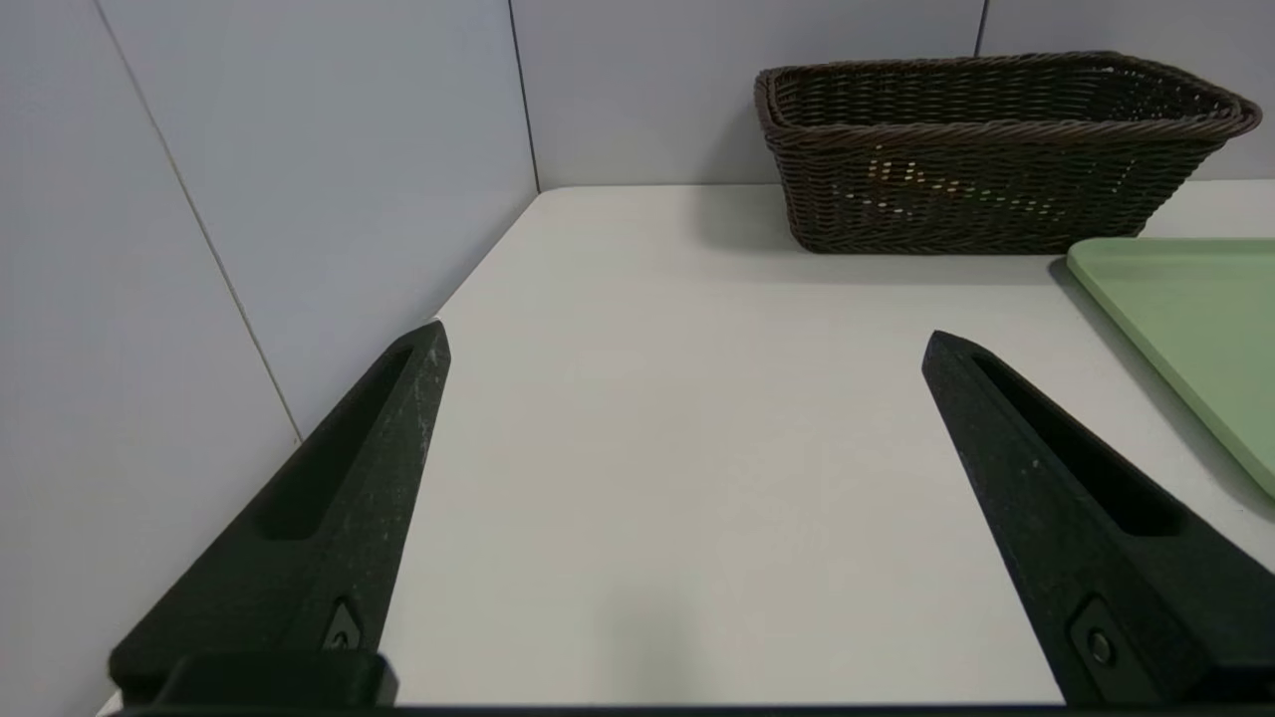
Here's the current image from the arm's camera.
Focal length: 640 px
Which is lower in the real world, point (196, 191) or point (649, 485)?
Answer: Point (649, 485) is lower.
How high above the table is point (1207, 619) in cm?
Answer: It's 14.7cm up.
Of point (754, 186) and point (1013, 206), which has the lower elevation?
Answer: Point (754, 186) is lower.
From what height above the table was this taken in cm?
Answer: The camera is at 20.8cm.
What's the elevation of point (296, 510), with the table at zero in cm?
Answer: It's 15.3cm up.
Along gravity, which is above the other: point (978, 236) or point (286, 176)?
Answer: Point (286, 176) is higher.
